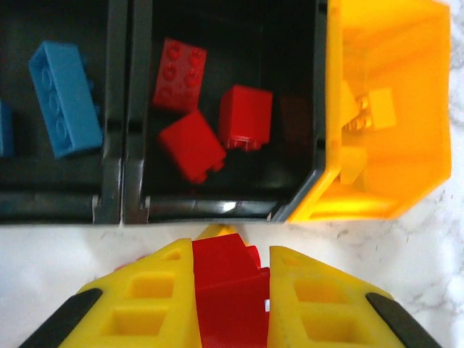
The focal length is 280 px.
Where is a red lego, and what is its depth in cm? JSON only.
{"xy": [181, 70], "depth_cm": 20.3}
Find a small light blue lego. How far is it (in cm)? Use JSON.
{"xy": [61, 85], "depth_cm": 16.6}
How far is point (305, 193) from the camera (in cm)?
19.7
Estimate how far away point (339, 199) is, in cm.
22.4
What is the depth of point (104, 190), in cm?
15.3
